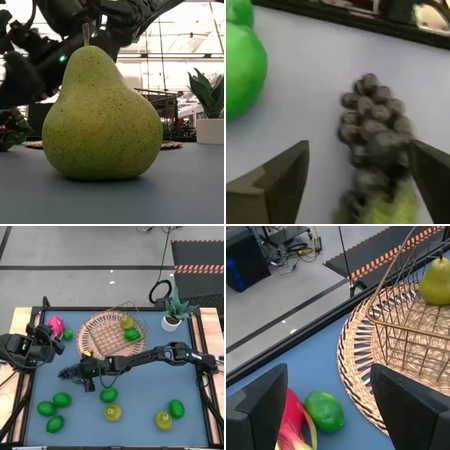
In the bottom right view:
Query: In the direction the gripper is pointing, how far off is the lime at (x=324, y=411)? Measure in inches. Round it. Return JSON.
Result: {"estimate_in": 6}
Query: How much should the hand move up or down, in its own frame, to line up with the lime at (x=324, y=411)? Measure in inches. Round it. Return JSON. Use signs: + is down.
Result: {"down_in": 6}
